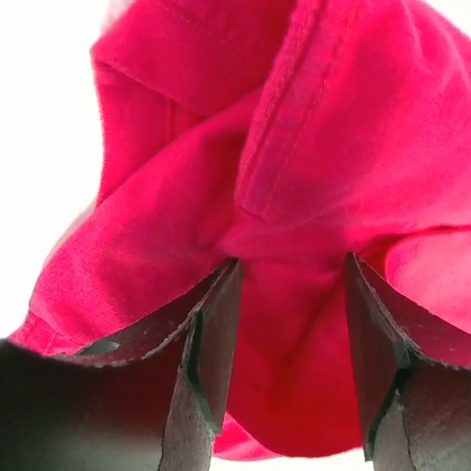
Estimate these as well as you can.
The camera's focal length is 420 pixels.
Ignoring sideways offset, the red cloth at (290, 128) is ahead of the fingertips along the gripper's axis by 1.3 cm.
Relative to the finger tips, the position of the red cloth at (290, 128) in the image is higher.
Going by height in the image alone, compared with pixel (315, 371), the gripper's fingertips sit higher.
